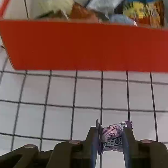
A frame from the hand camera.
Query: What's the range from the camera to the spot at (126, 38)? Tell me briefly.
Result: Maybe 231 mm.
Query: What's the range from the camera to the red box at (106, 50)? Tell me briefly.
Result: Maybe 255 mm.
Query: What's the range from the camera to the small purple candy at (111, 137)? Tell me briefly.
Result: Maybe 140 mm.
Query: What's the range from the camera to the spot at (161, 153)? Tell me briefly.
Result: Maybe 83 mm.
